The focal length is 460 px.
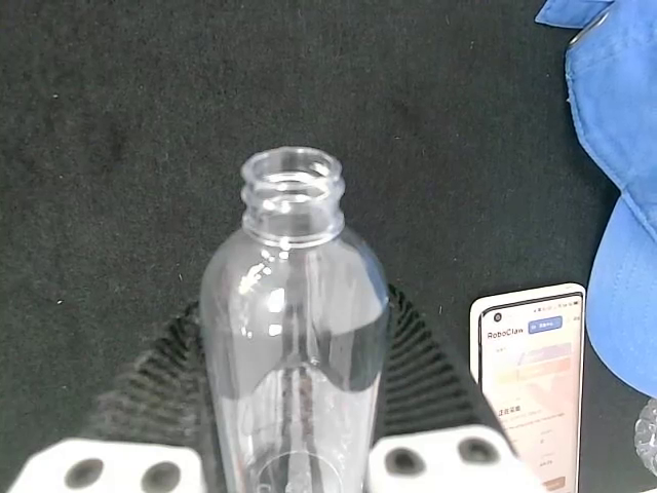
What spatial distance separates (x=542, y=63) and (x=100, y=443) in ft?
0.815

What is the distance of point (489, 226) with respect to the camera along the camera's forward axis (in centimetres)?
23.8

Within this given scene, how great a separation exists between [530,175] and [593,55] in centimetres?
7.3

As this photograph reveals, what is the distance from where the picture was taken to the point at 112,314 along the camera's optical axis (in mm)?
197

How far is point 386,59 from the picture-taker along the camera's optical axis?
0.214 meters

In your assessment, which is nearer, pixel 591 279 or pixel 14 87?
pixel 14 87

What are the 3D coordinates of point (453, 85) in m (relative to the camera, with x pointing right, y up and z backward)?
(0.063, 0.074, -0.224)

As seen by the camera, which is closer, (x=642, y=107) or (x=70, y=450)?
(x=70, y=450)

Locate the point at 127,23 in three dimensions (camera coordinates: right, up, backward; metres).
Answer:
(-0.077, 0.087, -0.186)

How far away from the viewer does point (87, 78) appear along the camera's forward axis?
184 mm

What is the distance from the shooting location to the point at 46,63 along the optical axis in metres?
0.180

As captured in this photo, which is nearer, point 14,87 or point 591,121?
point 14,87

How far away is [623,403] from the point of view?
277 mm

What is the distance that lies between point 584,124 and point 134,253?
23.1 cm

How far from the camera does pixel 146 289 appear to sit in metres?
0.199

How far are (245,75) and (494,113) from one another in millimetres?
122

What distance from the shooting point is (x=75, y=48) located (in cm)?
18.2
